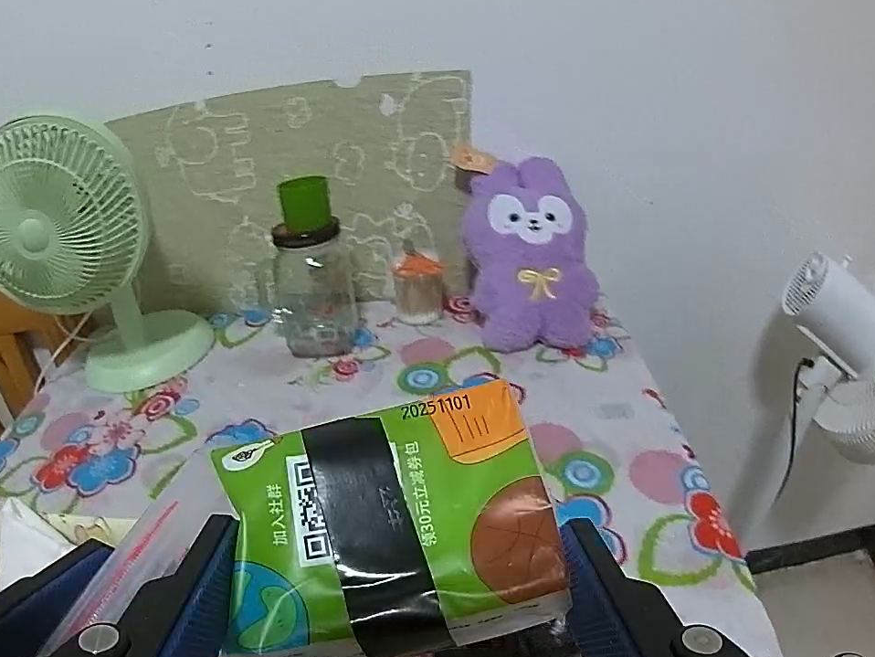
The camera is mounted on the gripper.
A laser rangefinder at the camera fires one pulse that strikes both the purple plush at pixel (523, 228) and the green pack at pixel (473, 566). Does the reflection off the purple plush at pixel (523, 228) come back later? Yes
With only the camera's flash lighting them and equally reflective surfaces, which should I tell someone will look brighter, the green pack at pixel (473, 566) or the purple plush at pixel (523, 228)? The green pack
